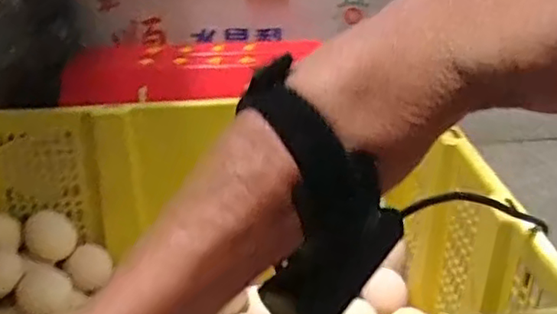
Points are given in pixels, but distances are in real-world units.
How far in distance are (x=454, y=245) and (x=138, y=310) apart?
14.89 inches

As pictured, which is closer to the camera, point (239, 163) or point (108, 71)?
point (239, 163)

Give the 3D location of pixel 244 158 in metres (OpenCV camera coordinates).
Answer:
(-0.012, 0.000, 0.230)

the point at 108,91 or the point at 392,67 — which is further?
the point at 108,91

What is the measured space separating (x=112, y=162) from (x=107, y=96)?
141 mm

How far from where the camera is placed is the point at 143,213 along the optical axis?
25.79 inches

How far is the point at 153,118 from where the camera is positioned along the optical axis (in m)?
0.618

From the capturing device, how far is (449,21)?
0.248m

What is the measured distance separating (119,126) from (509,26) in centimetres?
46.5

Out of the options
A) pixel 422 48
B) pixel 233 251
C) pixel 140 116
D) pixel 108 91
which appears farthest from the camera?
pixel 108 91

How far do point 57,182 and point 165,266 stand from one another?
0.462 metres

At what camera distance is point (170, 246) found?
0.218 meters

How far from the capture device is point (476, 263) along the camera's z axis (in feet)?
1.557

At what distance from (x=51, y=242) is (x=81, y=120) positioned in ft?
0.408

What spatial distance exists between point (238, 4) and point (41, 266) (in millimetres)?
391

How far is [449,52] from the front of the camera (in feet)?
0.790

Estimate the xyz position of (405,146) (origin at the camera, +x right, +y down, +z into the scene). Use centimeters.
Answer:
(5.2, -0.4, 24.6)

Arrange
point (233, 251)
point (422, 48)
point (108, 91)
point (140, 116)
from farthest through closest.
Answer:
point (108, 91), point (140, 116), point (422, 48), point (233, 251)

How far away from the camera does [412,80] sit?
0.780 ft

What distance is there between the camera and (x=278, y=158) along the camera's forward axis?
8.95 inches

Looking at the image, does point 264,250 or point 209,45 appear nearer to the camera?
point 264,250

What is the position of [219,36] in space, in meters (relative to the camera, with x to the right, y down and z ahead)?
(-0.077, -0.161, 0.815)

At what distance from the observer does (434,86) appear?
240mm
